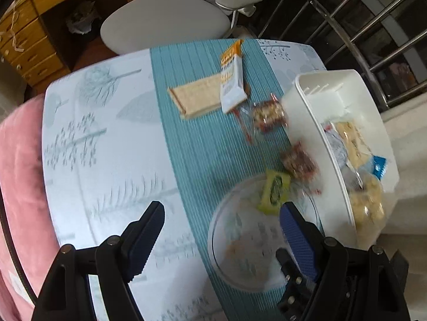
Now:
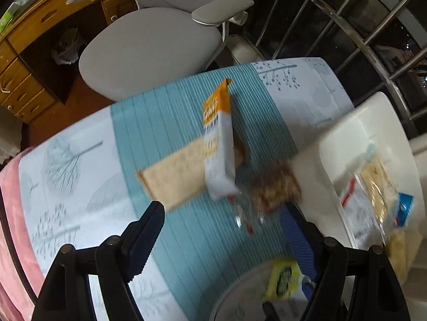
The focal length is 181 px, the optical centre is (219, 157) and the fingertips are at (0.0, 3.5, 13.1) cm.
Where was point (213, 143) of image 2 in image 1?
[228, 74]
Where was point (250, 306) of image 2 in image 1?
[247, 217]
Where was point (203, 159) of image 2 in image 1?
[220, 85]
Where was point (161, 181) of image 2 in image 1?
[187, 95]
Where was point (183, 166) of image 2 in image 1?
[204, 87]
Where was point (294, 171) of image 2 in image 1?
[282, 105]
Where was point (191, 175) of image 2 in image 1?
[210, 93]
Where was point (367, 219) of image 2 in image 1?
[341, 150]
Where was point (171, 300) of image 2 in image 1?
[178, 201]
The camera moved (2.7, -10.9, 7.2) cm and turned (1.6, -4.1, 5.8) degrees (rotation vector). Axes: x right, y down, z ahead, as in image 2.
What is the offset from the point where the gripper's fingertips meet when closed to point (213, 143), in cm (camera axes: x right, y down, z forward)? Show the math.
Match in image 1: (228, 74)
Lens distortion: too large to triangulate
Depth by eye ≈ 19.0 cm
Right of the camera = (x − centre x) × depth ÷ focal length = (213 − 219) × 19.0 ÷ 181 = -0.6 cm
Down from the camera = (y − centre y) × depth ÷ focal length = (143 − 157) × 19.0 ÷ 181 = -1.5 cm
Offset = (right, down, depth) − fingertips = (-0.6, -1.5, 19.0) − (0.0, 3.5, 13.1) = (-0.6, -5.0, 5.9) cm
Between the fingers? no
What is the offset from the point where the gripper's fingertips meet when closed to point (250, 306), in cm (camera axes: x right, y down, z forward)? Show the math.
Match in image 1: (247, 217)
Lens distortion: too large to triangulate
Depth by eye ≈ 17.8 cm
Right of the camera ≈ 4.1 cm
Down from the camera ≈ 19.9 cm
Offset = (right, down, depth) − fingertips = (4.1, 19.9, 17.8) − (0.0, 3.5, 13.1) = (4.1, 16.4, 4.7) cm
Between the fingers? no
